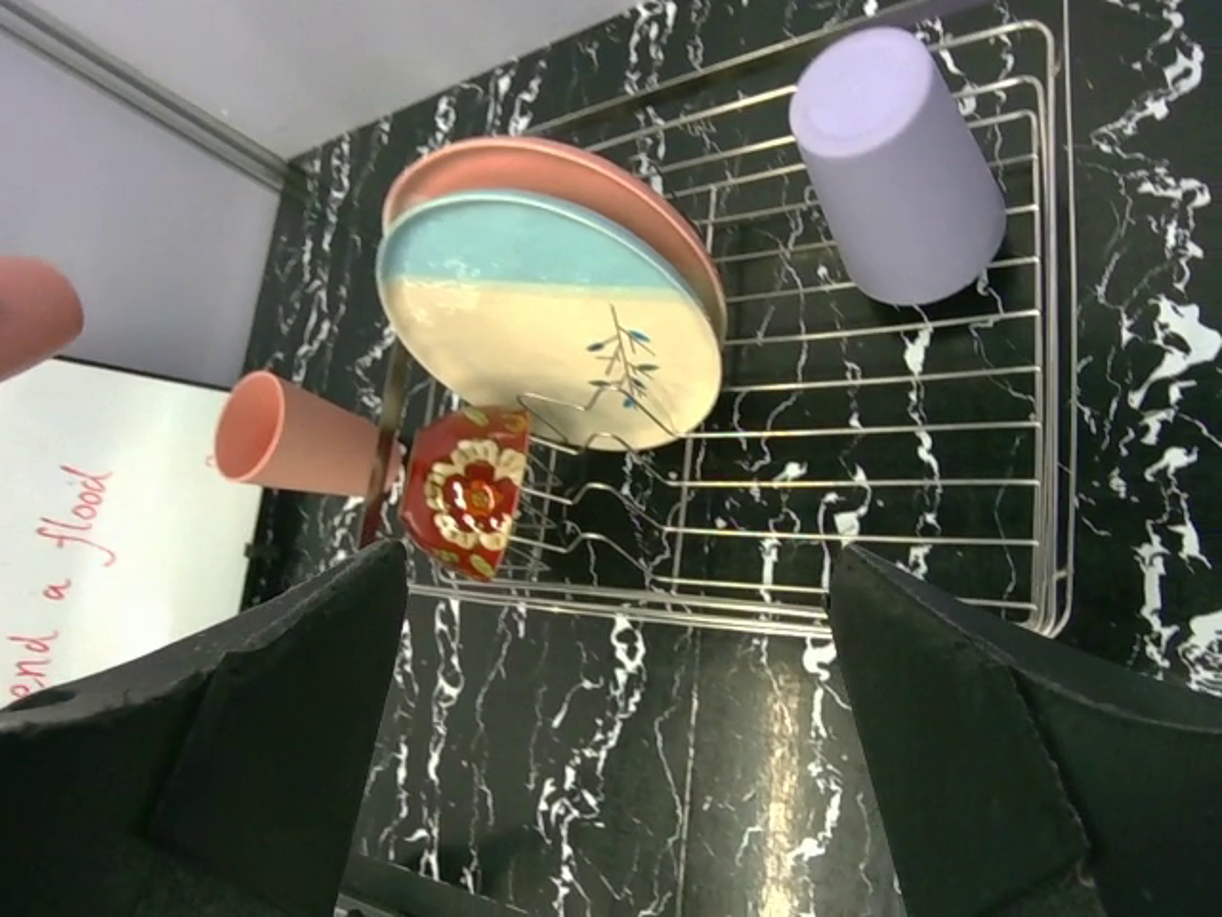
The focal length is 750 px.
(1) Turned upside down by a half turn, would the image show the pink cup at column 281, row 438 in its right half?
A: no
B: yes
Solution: B
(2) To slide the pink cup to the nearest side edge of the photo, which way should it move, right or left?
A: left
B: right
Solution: A
